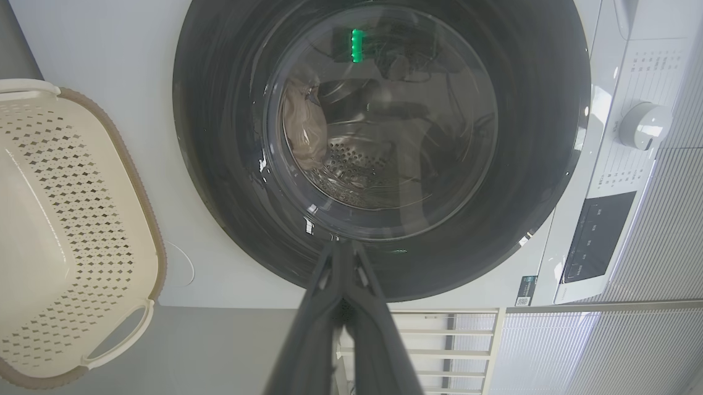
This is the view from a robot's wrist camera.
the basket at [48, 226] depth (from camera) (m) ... 0.40
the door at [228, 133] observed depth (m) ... 0.37
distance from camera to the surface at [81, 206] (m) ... 0.40
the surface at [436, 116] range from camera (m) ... 0.39
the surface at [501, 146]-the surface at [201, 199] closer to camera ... surface at [501, 146]
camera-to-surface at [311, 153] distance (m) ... 0.43
